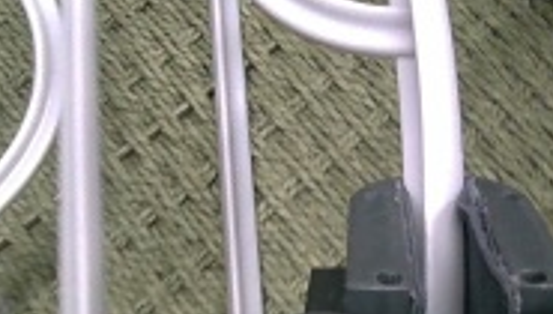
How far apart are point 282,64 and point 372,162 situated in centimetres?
4.9

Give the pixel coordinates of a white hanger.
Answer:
(425, 64)

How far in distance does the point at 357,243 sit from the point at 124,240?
5.57 inches

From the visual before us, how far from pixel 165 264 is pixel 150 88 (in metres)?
0.063

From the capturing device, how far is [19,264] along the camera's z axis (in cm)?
21.5

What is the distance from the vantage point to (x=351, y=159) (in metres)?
0.217

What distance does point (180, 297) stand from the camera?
0.206 m

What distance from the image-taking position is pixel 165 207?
217 millimetres

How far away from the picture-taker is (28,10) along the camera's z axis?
9.21 inches

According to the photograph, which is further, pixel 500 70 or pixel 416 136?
pixel 500 70

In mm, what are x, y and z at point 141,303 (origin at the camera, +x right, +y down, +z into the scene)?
(-41, 46, 205)

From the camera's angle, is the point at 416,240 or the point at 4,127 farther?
the point at 4,127

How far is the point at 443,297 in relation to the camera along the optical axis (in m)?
0.087

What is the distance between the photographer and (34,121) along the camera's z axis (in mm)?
207

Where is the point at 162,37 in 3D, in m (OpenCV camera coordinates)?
(-0.039, -0.042, 0.241)

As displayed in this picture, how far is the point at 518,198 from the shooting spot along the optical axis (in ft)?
0.296

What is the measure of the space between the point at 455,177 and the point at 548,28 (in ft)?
0.530

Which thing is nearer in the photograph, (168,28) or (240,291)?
(240,291)
